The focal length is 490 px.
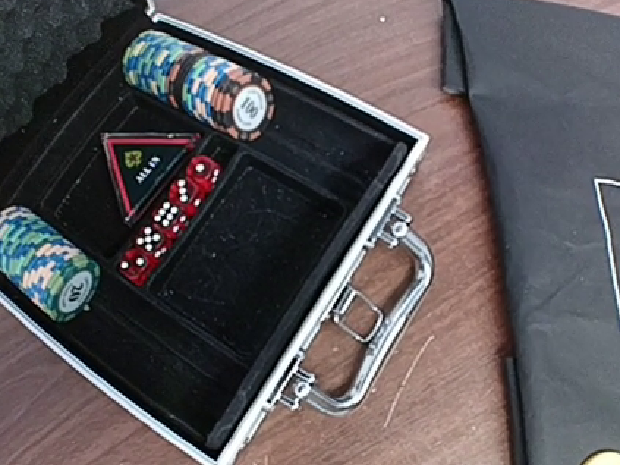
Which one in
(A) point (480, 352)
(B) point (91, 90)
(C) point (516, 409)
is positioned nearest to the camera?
(C) point (516, 409)

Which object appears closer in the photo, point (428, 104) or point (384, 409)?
point (384, 409)

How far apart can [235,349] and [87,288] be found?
0.313ft

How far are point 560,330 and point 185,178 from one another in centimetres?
22.7

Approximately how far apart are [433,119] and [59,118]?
23.6 cm

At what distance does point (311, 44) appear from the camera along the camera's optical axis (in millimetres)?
331

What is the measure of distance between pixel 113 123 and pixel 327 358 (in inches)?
7.93

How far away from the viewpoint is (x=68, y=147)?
28.5 cm

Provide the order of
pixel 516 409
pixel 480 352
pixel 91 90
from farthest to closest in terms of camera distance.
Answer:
pixel 91 90, pixel 480 352, pixel 516 409

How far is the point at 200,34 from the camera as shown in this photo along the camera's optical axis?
0.299 metres

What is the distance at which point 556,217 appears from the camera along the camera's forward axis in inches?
10.43

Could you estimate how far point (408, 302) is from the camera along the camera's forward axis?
0.254 m

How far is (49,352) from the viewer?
0.268m

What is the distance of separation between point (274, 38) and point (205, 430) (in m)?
0.260

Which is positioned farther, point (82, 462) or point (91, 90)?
point (91, 90)

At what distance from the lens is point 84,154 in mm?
295

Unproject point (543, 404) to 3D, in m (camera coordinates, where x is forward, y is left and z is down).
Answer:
(0.223, -0.120, 0.087)

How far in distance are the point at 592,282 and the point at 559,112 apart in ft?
0.385

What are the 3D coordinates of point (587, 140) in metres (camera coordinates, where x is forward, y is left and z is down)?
(0.285, -0.179, -0.066)

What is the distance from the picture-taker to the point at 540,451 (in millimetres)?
214

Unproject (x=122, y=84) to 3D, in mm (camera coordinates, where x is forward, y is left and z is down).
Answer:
(298, 122, -98)

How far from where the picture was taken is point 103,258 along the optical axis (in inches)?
10.48

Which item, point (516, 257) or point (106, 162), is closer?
point (516, 257)
